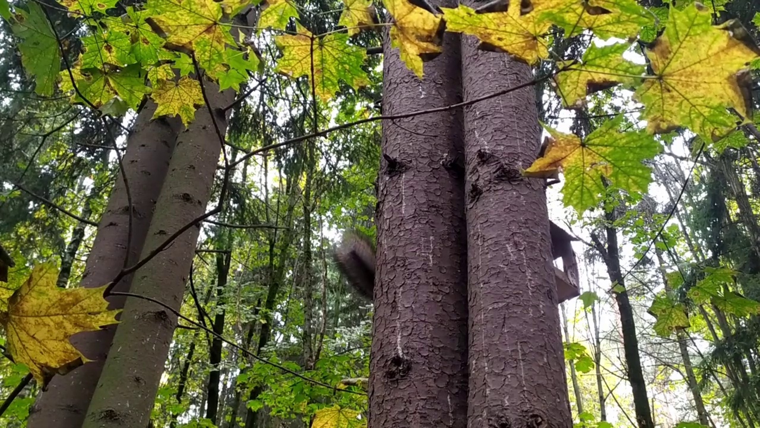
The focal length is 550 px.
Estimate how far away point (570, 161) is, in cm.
57.8
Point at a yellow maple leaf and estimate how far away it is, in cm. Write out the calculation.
Position in the image: (322, 60)
Opposite edges: (275, 42), (366, 74)
Span in pixels = √((366 - 275)² + (74 - 42)²) = 96 px
Real span ≈ 11.9 cm
Depth = focal length × real span / span in pixels = 550 × 11.9 / 96 = 68.2 cm
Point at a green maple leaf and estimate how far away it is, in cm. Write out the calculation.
Position in the image: (597, 162)
Opposite edges: (524, 173), (658, 151)
Span in pixels = √((658 - 524)² + (173 - 151)²) = 136 px
Real span ≈ 14.1 cm
Depth = focal length × real span / span in pixels = 550 × 14.1 / 136 = 57.0 cm
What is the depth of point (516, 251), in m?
0.609
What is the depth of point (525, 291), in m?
0.584
